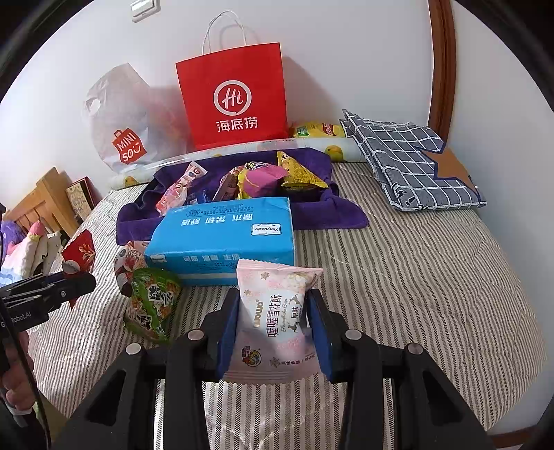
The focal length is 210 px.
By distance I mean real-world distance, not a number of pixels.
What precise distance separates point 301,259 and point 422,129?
1.606 ft

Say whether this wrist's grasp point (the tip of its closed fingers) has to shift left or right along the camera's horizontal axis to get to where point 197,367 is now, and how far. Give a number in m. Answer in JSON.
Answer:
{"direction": "left", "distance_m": 0.029}

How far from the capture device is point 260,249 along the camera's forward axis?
7.32 inches

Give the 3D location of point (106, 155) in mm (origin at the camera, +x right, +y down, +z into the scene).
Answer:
(-463, -234, 421)

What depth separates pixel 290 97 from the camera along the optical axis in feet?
1.523

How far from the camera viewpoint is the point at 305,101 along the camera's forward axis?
47.2cm

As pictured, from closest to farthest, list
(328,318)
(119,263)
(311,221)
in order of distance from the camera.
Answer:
1. (328,318)
2. (119,263)
3. (311,221)

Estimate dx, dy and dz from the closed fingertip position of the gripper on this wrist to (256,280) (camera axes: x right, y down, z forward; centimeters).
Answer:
(-1.1, -1.4, -0.9)

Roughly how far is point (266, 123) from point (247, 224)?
1.061 ft

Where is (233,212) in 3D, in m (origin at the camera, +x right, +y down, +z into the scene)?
(-0.042, -0.029, 0.220)

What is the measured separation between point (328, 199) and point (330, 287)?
11.4 centimetres

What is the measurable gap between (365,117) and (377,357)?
0.618 metres

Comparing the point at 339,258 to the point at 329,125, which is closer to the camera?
the point at 339,258

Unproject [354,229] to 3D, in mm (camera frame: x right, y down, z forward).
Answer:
(109, -14, 275)

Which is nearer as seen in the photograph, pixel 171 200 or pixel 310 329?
pixel 310 329

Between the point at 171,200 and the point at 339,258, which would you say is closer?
the point at 339,258

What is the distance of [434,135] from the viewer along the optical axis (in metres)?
0.382

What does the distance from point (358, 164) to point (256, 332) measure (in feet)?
1.427

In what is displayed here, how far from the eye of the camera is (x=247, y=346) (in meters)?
0.099

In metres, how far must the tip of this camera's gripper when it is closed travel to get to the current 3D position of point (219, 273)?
0.097

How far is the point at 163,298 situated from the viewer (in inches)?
7.17

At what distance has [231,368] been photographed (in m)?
0.095

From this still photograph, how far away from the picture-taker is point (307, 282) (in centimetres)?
11.8

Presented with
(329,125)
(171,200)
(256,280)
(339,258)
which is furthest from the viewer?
(329,125)

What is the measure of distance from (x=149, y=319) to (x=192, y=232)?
97 millimetres

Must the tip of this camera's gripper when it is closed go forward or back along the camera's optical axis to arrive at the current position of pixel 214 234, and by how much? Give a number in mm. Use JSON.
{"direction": "forward", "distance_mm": 71}

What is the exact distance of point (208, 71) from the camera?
12.90 inches
